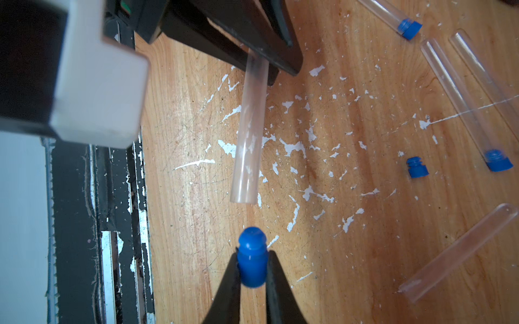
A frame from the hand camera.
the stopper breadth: 15 millimetres
